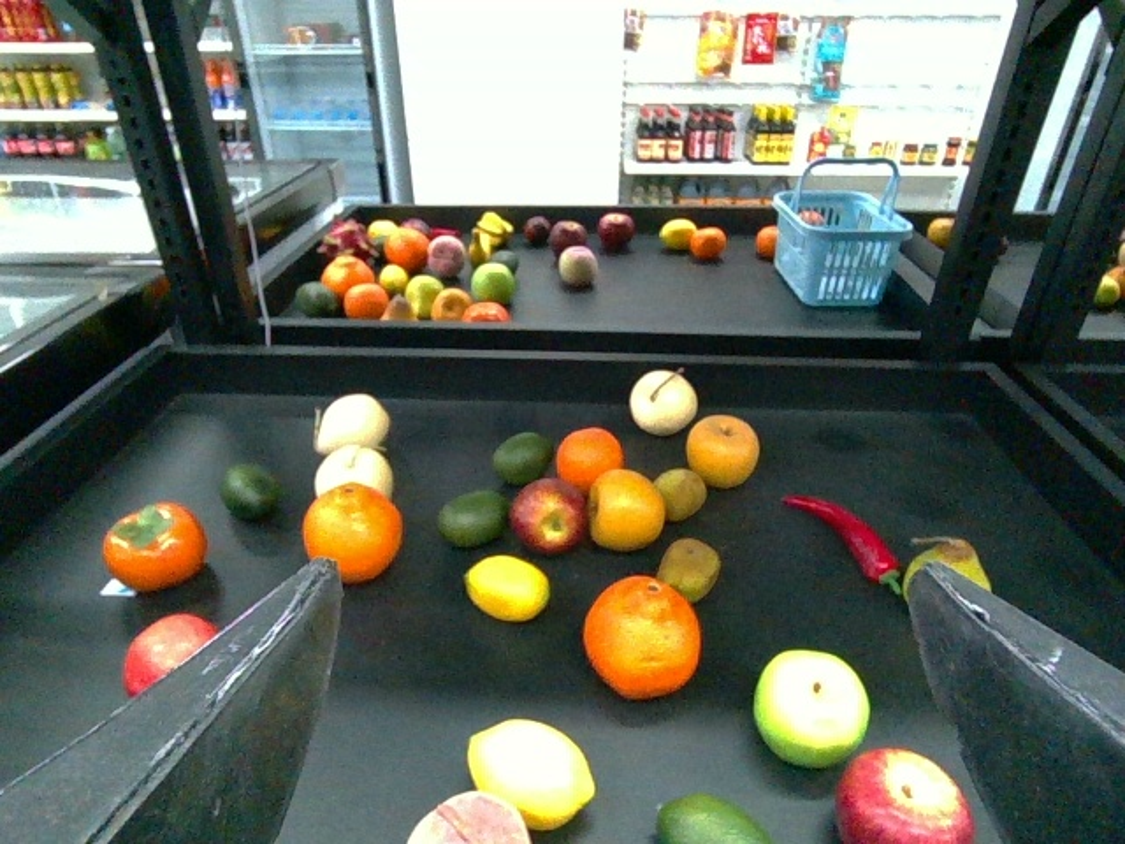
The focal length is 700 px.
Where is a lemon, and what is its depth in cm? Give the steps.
Location: (524, 760)
Edges: (481, 732), (582, 806)
Size in pixels = sqrt((582 - 481)^2 + (806 - 732)^2) = 125 px
Physical size ≈ 8.8 cm
Depth = focal length * physical size / size in pixels = 700 * 8.8 / 125 = 49.3 cm
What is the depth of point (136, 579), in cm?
66.7
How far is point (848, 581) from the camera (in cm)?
70.8
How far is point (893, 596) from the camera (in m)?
0.69
